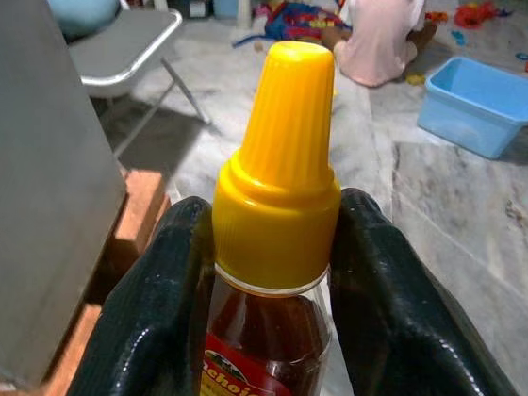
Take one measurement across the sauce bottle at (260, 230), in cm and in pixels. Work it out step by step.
Actual size ≈ 2.6 cm
Edges: (213, 227), (332, 236)
Apparent size = √((332 - 213)² + (236 - 227)²) = 119 px
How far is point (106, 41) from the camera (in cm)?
94.5
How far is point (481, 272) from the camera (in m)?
0.932
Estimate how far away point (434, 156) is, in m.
1.192
